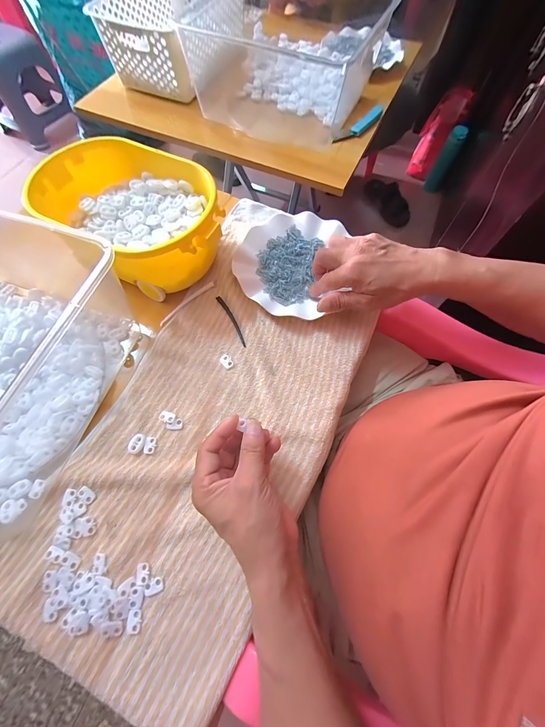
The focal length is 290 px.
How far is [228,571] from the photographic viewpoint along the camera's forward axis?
29.0cm

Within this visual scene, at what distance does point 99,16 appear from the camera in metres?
0.532

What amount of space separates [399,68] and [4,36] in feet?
5.427

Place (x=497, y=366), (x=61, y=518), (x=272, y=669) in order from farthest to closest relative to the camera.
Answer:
1. (x=497, y=366)
2. (x=61, y=518)
3. (x=272, y=669)

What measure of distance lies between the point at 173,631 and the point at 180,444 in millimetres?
170

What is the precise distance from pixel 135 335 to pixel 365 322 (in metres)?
0.315

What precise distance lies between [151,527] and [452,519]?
0.280 m

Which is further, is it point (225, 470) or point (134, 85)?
point (134, 85)

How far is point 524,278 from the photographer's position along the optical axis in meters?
0.311

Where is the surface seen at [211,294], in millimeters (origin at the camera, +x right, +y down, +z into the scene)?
(-87, -98, 418)

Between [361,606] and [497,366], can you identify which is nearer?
[361,606]

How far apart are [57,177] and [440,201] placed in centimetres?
139.5

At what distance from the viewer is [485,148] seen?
42.51 inches

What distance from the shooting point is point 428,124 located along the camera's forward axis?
1.175 meters

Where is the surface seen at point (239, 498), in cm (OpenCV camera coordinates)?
(-2.7, 11.1, 23.9)

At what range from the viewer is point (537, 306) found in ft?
1.049

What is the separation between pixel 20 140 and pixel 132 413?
6.079ft

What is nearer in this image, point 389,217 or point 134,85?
point 134,85

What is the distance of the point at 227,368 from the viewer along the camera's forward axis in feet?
1.228

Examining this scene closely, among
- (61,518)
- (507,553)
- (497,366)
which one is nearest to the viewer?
(507,553)

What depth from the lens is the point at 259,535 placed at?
9.08 inches

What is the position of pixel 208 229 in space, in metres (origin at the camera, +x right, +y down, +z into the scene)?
(-0.077, -0.161, 0.348)

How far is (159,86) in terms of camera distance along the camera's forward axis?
59.6cm
